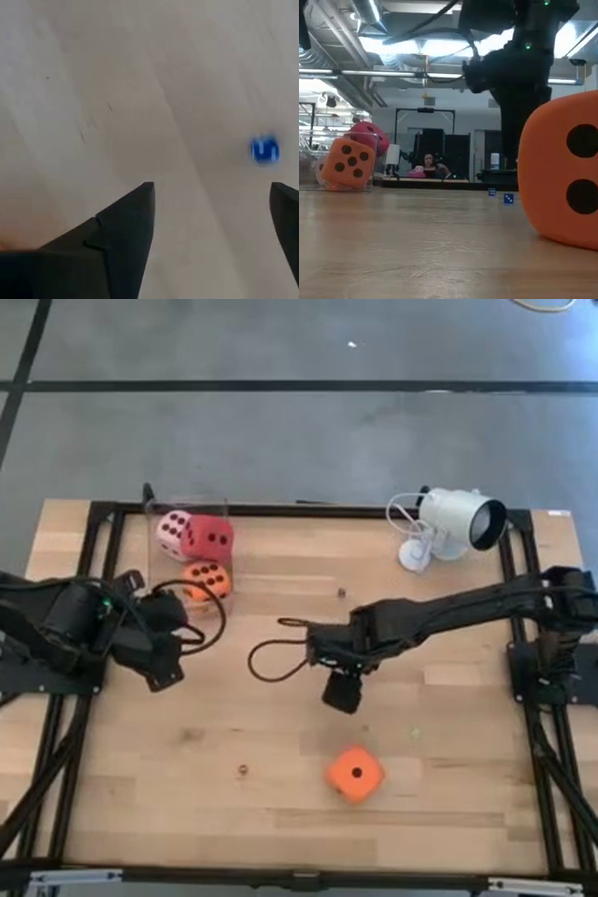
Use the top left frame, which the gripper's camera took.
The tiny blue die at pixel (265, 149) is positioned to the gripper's right.
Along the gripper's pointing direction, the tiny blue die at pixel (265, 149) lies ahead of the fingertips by 6cm.
